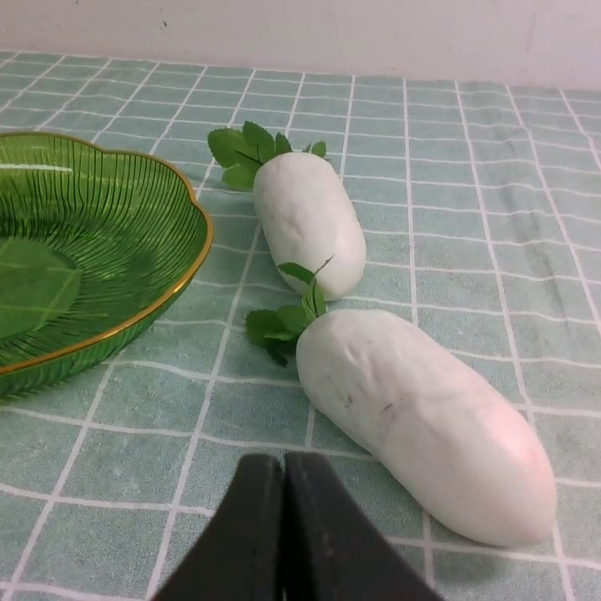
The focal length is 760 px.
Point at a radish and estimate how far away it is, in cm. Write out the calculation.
Location: (400, 395)
Opposite edges: (368, 451), (455, 357)
Size in pixels = sqrt((455 - 368)^2 + (451 - 357)^2) = 128 px
Actual size: about 5.1 cm
Distance from the camera = focal length * actual size / size in pixels = 760 * 5.1 / 128 = 30.3 cm
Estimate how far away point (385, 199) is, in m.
0.541
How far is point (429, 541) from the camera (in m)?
0.287
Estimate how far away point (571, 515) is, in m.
0.299
